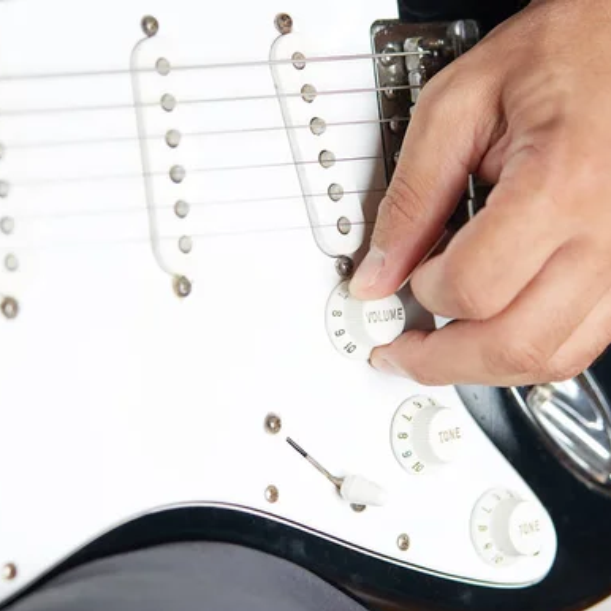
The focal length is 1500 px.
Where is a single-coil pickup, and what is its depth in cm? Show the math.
Position in the image: (330, 138)
Opposite edges: (309, 38), (353, 252)
Size in the image = √((353 − 309)² + (252 − 38)²) = 218 px
True size ≈ 6.6 cm
Depth = focal length × true size ÷ size in the image = 1500 × 6.6 ÷ 218 = 45.4 cm
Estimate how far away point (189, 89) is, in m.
0.435
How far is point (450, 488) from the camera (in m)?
0.466
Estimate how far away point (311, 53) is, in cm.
45.3
